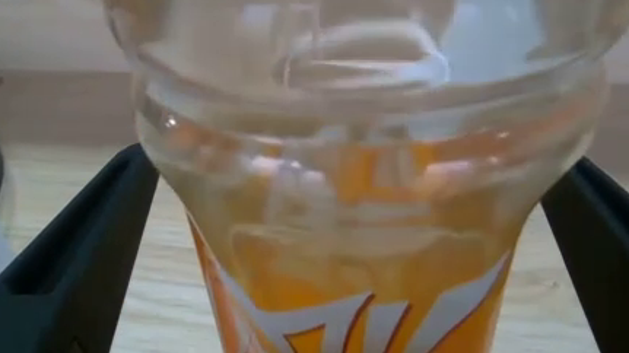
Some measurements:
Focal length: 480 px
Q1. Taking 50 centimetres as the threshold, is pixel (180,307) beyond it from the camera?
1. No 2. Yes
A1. 1

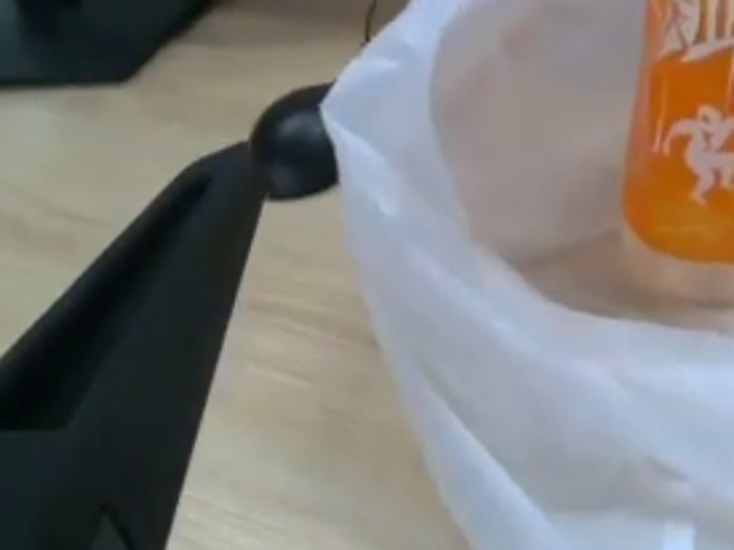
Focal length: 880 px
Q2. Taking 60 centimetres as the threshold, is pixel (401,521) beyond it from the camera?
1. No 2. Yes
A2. 1

